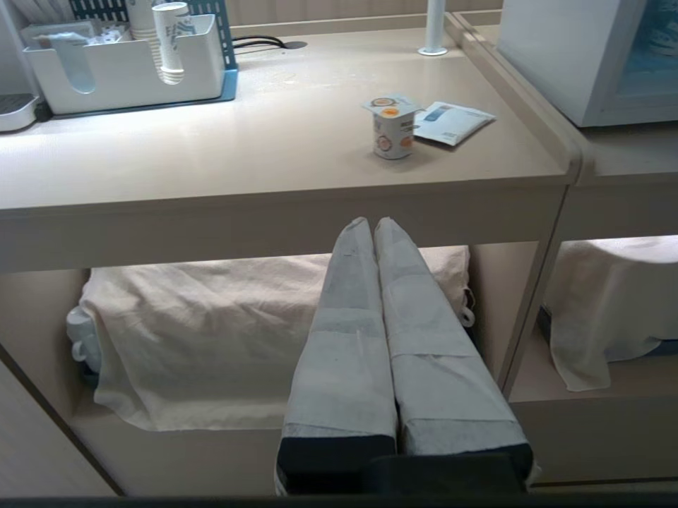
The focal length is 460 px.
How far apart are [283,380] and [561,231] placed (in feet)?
1.83

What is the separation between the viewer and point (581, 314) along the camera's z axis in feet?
2.90

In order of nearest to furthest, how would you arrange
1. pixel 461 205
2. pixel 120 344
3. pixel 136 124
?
pixel 461 205 → pixel 136 124 → pixel 120 344

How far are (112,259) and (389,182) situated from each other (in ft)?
1.22

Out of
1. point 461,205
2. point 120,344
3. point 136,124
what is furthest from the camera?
point 120,344

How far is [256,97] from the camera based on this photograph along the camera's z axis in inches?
30.72

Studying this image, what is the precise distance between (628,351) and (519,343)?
0.974 ft

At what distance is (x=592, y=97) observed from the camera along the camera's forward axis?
575 mm

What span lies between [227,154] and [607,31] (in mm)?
483

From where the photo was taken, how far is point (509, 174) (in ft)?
1.79

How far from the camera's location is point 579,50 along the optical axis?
588mm

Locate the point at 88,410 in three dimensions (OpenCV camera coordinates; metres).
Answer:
(-0.494, 0.310, 0.889)

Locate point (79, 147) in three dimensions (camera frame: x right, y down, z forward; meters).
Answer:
(-0.380, -0.156, 0.665)

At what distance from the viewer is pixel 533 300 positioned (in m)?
0.69

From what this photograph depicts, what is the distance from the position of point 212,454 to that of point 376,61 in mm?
855

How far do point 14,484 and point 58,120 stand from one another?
2.636ft

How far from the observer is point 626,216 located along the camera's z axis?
1.932 ft

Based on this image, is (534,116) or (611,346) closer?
(534,116)

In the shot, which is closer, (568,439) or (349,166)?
(349,166)

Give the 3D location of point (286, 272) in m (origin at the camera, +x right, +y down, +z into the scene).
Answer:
(-0.102, 0.036, 0.879)

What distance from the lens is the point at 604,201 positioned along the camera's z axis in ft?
1.88

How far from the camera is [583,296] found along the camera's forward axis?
88.0 cm
